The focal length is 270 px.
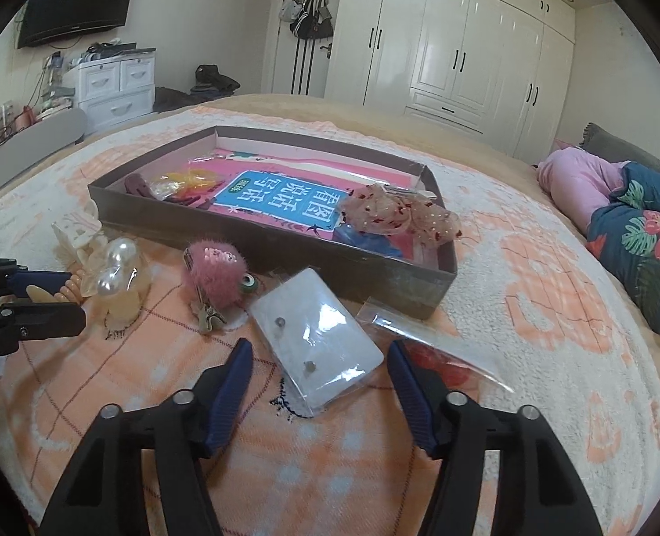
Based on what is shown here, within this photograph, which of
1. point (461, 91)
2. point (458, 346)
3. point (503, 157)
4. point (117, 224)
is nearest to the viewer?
point (458, 346)

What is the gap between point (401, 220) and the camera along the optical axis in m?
0.164

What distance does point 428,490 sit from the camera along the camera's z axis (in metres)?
0.077

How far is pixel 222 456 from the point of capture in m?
0.079

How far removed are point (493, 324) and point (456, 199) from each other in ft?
0.725

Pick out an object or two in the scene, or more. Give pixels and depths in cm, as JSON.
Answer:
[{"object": "pink fuzzy clip", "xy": [215, 275], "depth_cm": 12.5}, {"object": "brown box", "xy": [278, 248], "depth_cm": 15.1}, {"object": "pearl clip", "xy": [118, 270], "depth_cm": 10.8}]

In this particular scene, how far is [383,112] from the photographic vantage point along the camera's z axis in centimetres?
120.8

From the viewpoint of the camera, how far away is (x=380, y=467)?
8.5 cm

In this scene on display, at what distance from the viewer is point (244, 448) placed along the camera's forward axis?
0.083m

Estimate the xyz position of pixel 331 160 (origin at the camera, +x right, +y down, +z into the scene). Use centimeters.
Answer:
(0.3, -14.0, 33.1)

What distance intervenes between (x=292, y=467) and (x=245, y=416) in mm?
29

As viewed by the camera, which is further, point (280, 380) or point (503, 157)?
point (503, 157)

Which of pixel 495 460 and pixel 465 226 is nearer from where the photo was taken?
pixel 495 460

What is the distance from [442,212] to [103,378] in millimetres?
220

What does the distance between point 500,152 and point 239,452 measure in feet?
5.792

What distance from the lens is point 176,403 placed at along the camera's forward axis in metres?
0.066

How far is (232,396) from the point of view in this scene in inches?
3.25

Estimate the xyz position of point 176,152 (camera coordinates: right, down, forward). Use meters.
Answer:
(-0.188, -0.146, 0.273)
